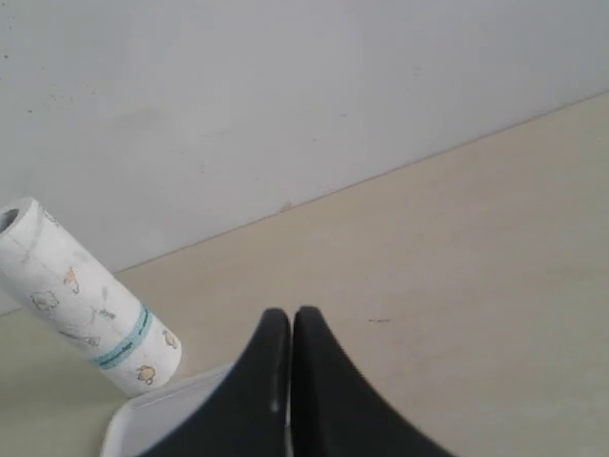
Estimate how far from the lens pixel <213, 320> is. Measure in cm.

about 63.6 centimetres

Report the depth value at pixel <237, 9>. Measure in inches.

about 21.5 inches

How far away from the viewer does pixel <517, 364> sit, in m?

about 0.422 metres

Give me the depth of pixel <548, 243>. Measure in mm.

about 490 millimetres

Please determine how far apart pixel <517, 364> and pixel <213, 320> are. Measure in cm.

about 35.6 centimetres

